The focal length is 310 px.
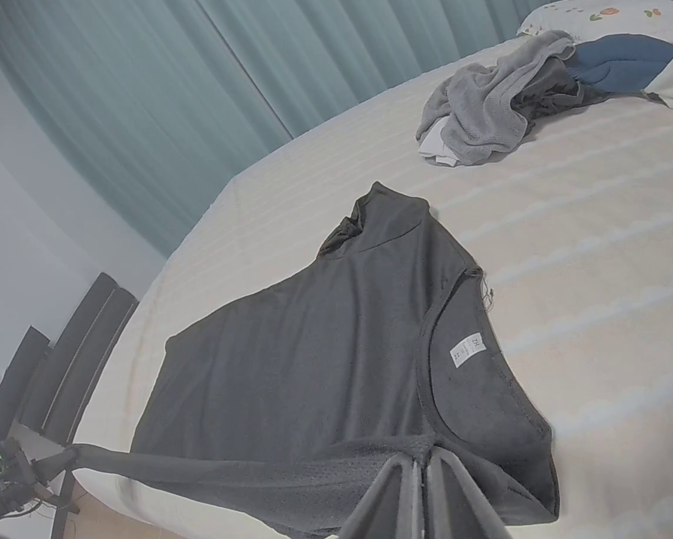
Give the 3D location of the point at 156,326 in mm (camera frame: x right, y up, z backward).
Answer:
(-485, -140, -782)

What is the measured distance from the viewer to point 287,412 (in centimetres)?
30.5

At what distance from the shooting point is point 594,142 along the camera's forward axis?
12.13 inches

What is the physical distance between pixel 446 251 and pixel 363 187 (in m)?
0.298

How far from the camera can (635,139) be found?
0.870 ft

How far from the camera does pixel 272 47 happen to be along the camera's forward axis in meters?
1.395

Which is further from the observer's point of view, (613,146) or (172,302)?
(172,302)

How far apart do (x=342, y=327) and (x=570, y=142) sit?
0.404 meters

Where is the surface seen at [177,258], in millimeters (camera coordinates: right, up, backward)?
(-605, 46, -1144)

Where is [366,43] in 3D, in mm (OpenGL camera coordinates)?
(89, 1084, -1305)

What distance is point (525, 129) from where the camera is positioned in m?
0.372

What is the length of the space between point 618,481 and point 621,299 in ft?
0.469

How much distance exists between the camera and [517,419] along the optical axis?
17.1 cm

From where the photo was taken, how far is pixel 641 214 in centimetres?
20.5

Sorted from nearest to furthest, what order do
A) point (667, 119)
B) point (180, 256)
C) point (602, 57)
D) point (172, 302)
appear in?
1. point (667, 119)
2. point (602, 57)
3. point (172, 302)
4. point (180, 256)

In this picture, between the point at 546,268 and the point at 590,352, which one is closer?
the point at 590,352

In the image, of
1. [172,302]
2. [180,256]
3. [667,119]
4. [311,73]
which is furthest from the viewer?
[311,73]

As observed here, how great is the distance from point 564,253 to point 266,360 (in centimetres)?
36.3

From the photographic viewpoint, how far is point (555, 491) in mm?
127

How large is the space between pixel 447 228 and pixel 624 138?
28.2 centimetres

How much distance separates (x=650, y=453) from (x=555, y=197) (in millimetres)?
279

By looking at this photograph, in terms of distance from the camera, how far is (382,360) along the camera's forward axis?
27.8 cm

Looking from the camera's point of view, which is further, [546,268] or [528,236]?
[528,236]
